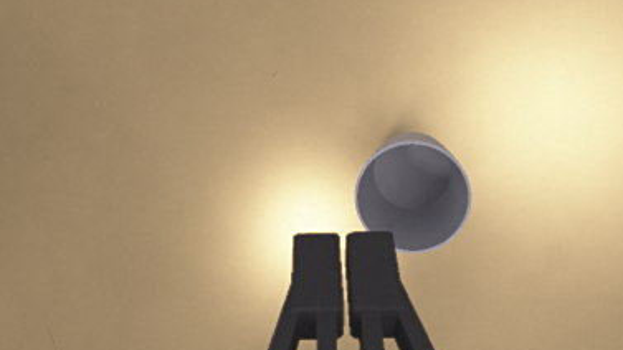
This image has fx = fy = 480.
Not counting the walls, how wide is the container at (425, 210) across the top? 43mm
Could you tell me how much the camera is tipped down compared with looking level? 75 deg
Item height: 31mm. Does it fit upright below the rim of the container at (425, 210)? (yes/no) yes
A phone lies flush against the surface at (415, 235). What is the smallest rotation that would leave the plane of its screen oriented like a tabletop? 89 deg
